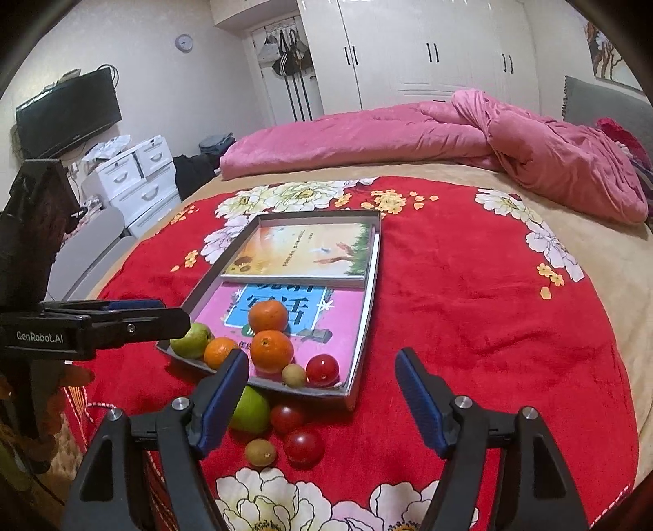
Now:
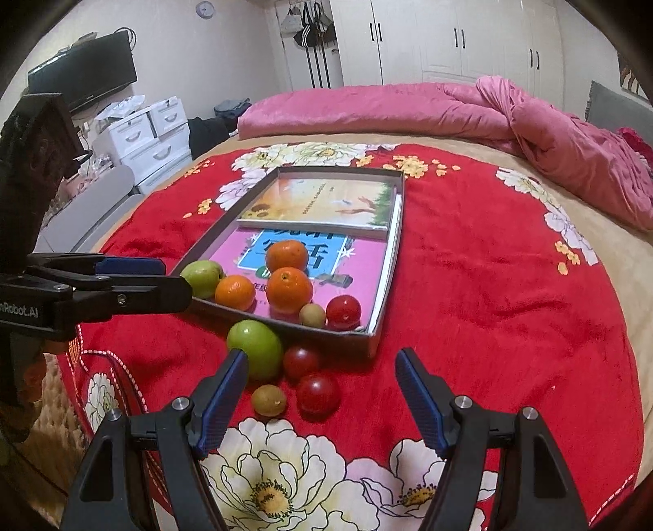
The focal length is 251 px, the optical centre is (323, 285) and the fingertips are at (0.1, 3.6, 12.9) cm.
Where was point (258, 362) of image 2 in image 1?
[249, 419]
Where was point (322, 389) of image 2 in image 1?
[306, 443]
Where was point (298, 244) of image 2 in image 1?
[277, 304]
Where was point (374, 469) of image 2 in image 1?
[356, 510]
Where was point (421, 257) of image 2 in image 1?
[399, 304]
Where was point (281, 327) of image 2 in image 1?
[265, 390]
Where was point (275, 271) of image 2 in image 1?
[257, 334]
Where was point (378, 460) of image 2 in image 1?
[360, 502]
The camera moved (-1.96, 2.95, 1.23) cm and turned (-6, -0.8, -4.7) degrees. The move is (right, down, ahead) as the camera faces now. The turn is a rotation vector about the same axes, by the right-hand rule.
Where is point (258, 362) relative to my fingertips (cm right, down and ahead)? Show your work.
In image 1: (249, 419)
Lens distortion: too large to triangulate
Estimated depth ≈ 17.6 cm
Right of the camera ≈ -4.8 cm
Down from the camera ≈ 5.7 cm
From the fingertips = (right, down, depth) − fingertips = (-4.8, 5.7, 17.6) − (0.1, 3.6, 12.9) = (-4.9, 2.1, 4.7) cm
Between the fingers? no
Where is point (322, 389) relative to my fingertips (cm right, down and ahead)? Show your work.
In image 1: (306, 443)
Lens distortion: too large to triangulate
Estimated depth ≈ 16.4 cm
Right of the camera ≈ -0.1 cm
Down from the camera ≈ 7.2 cm
From the fingertips = (right, down, depth) − fingertips = (-0.1, 7.2, 16.4) − (0.1, 3.6, 12.9) = (-0.2, 3.6, 3.5) cm
Between the fingers? no
